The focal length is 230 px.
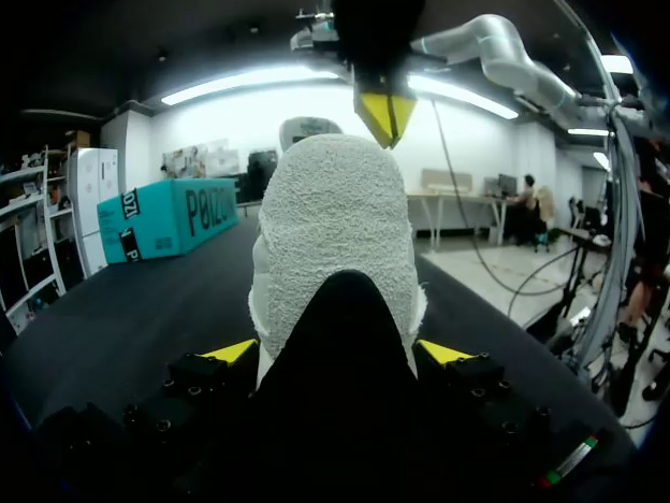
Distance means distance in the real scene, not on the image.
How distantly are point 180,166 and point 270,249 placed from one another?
369.7 centimetres

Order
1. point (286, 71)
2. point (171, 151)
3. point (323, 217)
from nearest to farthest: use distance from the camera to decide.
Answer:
point (323, 217) < point (286, 71) < point (171, 151)

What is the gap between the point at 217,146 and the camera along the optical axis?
2685 millimetres

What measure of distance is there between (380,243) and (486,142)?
4.635 m

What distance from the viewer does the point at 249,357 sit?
8.8 centimetres

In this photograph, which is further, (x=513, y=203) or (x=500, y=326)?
(x=513, y=203)

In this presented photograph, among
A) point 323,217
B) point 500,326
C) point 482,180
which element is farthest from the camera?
point 482,180

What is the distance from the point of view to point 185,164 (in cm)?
267.8

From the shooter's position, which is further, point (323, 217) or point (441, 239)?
point (441, 239)

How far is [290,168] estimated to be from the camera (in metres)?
0.085

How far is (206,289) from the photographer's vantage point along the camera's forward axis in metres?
0.239

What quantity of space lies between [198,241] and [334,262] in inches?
19.20

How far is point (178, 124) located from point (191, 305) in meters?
3.838

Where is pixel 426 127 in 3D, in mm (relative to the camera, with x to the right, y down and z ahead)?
(1451, -1993, 3022)

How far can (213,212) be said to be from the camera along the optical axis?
0.543 meters

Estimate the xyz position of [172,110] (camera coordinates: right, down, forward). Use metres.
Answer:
(-2.614, -2.300, 2.402)

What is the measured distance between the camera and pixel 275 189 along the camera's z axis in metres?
0.086

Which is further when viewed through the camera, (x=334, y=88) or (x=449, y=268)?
(x=334, y=88)

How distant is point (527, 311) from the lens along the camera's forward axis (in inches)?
50.33

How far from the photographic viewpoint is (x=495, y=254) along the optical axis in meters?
2.605

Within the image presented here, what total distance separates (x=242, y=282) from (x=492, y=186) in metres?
4.561

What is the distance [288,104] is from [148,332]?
11.000 feet

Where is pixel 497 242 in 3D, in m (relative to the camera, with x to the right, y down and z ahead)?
(2.648, -0.173, 3.013)
